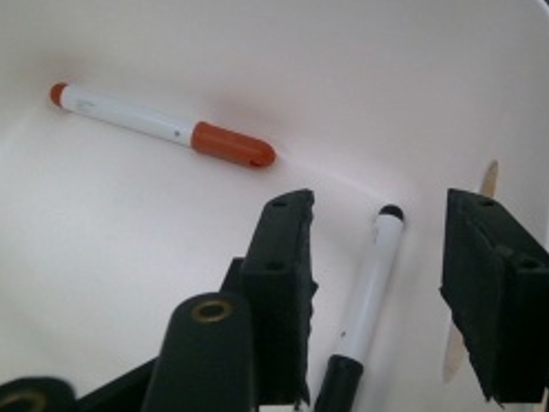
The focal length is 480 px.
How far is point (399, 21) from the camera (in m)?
0.197
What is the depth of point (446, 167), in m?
0.240
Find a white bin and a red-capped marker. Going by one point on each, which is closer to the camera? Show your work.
White bin: at (359, 45), depth ≈ 21.5 cm
Red-capped marker: at (213, 140), depth ≈ 26.9 cm
Compare the depths: 21.5 < 26.9
Closer to the camera: white bin
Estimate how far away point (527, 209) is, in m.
0.127
